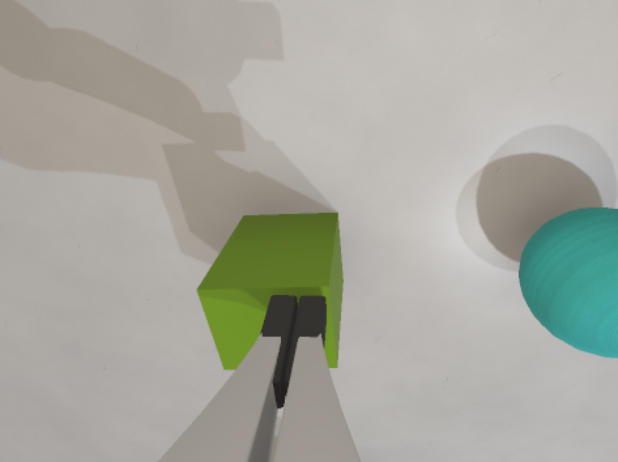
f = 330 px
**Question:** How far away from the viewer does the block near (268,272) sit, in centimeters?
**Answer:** About 14.1 cm.

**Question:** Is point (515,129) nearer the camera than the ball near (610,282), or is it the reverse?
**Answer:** The ball near (610,282).

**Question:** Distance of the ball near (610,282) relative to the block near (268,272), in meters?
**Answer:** About 0.132 m.

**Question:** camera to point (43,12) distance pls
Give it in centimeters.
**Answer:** About 14.8 cm.

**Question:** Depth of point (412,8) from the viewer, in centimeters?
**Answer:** About 12.3 cm.

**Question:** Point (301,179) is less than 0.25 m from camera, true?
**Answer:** Yep.

